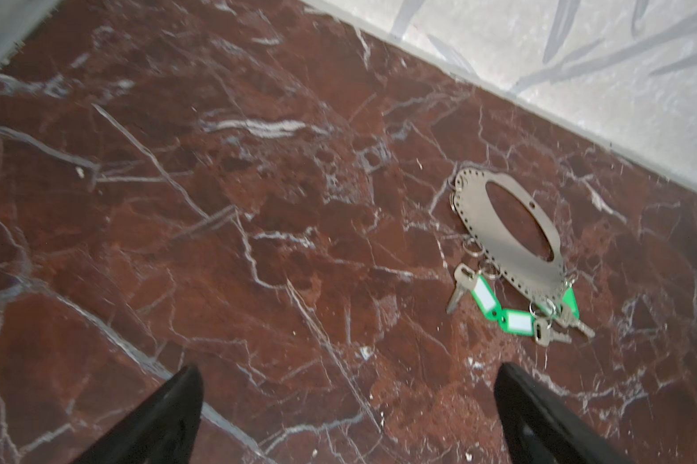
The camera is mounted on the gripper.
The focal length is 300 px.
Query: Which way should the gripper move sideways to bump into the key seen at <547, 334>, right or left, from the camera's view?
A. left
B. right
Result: B. right
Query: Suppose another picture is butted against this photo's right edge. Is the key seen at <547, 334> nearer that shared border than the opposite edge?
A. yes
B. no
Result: A. yes
